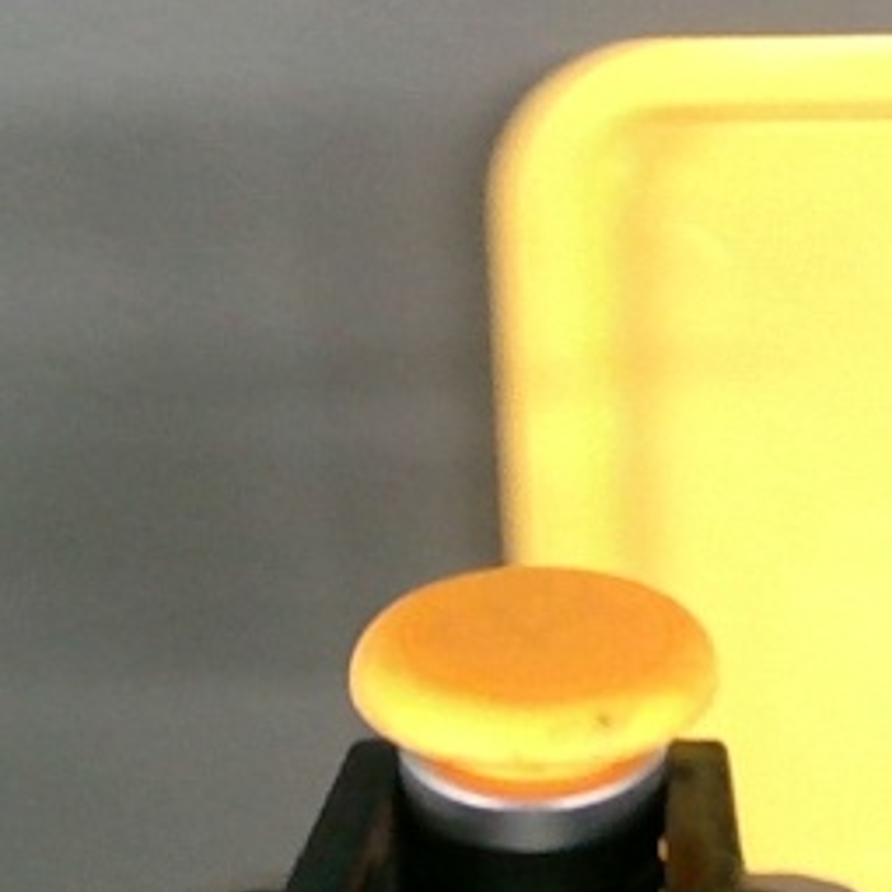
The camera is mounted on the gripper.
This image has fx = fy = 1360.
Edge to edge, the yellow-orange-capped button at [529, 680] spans 38 millimeters.
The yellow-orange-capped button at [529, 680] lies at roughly 141 millimeters from the camera.
